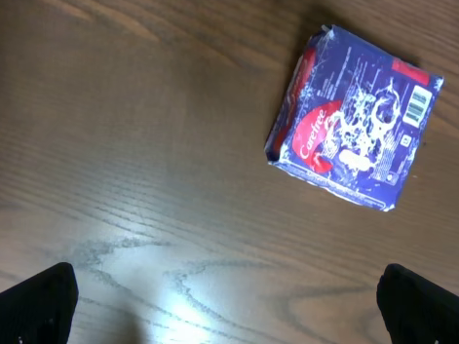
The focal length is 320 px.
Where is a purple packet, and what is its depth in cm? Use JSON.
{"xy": [344, 138], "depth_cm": 26.1}
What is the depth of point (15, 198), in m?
0.291
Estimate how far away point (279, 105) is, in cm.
31.2
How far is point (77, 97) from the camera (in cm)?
28.8
